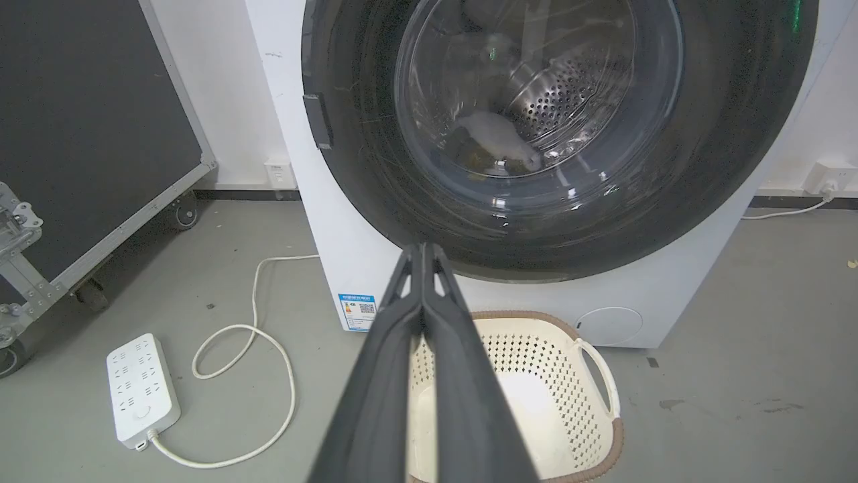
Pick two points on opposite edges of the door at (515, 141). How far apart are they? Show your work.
Physical size ≈ 48.1 cm
Edges: (316, 141), (773, 141)
Size in the image = 773 − 316 = 457 px
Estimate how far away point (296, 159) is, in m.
0.436
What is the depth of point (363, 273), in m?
0.557
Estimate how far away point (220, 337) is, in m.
0.716
